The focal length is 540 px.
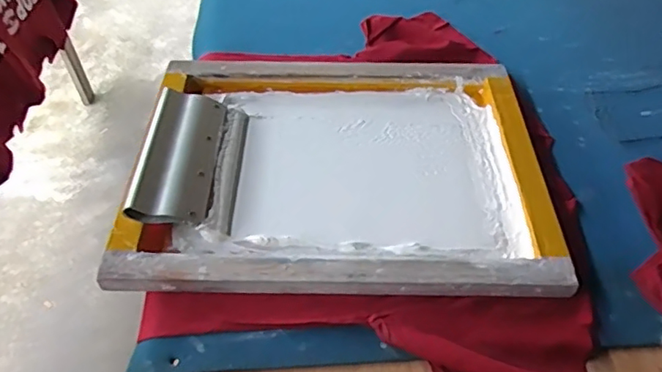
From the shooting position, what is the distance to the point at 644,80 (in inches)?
39.94

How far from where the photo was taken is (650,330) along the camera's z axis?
68.7cm

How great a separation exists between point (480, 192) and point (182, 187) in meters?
0.45

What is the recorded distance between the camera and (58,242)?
186.4 cm

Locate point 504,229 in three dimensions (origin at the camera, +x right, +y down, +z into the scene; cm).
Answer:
(25.0, 6.3, 78.0)

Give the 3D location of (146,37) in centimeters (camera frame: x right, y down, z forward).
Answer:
(-91.5, -73.4, 268.9)

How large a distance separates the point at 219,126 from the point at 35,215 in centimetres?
134.0

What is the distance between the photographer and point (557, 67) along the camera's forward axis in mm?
1050

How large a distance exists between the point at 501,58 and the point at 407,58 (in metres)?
0.19

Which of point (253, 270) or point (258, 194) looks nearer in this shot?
point (253, 270)

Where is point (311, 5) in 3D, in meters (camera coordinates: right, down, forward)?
(-0.043, -0.397, 1.196)

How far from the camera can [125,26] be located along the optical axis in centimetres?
269.0

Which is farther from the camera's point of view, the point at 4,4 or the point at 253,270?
the point at 4,4

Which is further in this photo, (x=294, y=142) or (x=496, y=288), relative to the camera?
(x=294, y=142)

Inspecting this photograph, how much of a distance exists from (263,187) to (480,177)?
34.1 cm

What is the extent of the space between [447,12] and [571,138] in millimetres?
434

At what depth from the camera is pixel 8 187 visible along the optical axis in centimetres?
207.9

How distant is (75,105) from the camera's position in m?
2.34

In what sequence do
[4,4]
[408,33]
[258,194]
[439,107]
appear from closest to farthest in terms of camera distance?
[258,194] < [439,107] < [408,33] < [4,4]

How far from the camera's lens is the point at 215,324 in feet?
2.26

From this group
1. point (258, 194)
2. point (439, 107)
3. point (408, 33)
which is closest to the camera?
point (258, 194)

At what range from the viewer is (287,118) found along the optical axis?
3.119ft

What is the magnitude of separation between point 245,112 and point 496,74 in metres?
0.45
